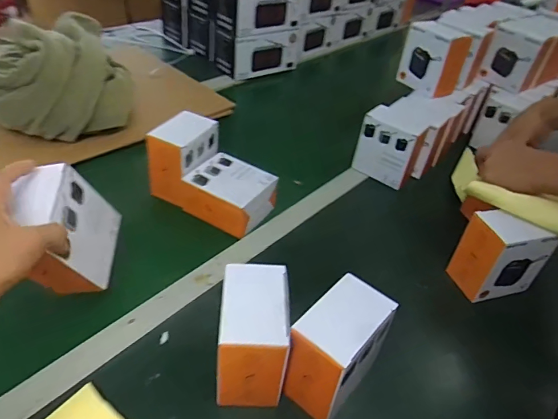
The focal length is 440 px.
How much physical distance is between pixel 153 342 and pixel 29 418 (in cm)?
13.4

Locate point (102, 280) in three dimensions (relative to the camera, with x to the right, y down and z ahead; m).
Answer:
(-0.200, 0.080, 0.497)

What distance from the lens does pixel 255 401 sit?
1.458 ft

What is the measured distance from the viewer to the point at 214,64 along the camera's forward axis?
1090mm

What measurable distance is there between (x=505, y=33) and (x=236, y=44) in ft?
1.844

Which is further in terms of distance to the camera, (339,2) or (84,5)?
(84,5)

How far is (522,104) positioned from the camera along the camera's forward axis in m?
0.872

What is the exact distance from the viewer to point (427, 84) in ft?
2.669

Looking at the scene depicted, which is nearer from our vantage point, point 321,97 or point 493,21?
point 493,21

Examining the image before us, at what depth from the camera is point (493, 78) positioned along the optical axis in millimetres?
904

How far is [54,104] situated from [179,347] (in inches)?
17.53

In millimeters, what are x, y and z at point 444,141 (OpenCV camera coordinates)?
(318, -130, 833)

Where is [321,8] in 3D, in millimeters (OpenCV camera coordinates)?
(115, -538, 1174)

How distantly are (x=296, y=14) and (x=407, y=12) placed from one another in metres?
0.677

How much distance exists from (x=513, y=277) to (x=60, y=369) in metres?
0.568

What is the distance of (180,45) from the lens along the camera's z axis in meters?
1.153

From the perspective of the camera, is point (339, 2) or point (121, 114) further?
point (339, 2)

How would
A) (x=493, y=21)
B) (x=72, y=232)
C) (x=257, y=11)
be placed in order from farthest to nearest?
(x=257, y=11) → (x=493, y=21) → (x=72, y=232)

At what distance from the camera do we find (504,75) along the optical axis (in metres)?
0.882

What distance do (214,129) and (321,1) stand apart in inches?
26.09

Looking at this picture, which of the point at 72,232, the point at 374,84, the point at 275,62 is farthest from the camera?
the point at 374,84

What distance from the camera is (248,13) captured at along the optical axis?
0.957 metres

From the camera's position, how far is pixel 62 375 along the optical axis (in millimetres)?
448
